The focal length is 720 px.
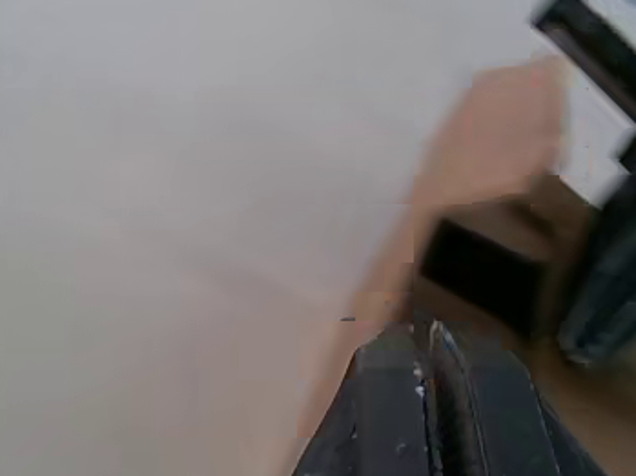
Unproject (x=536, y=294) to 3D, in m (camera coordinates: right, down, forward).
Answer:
(0.048, 0.013, 0.156)

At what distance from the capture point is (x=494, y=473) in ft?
0.202

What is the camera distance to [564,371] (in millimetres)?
149

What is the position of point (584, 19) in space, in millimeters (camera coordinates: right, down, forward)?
(67, -55, 181)

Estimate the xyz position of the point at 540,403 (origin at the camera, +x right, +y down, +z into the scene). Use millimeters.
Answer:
(22, 17, 70)

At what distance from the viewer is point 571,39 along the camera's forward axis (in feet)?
0.602

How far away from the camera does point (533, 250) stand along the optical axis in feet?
0.520

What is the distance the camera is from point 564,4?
0.595 feet

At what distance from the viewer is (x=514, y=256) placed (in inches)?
6.19

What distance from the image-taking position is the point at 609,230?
15.5cm

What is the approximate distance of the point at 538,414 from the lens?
6.8 cm

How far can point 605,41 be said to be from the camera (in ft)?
0.592
